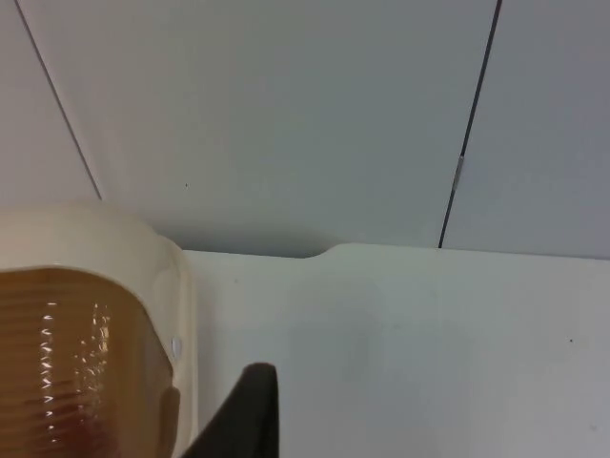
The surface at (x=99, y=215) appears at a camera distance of 16.3 inches.
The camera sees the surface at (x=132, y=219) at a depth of 17.7 inches.
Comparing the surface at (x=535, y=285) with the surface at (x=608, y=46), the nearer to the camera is the surface at (x=608, y=46).
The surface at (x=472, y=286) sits 26.0 inches from the camera.
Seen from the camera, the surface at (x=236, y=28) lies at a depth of 19.3 inches.
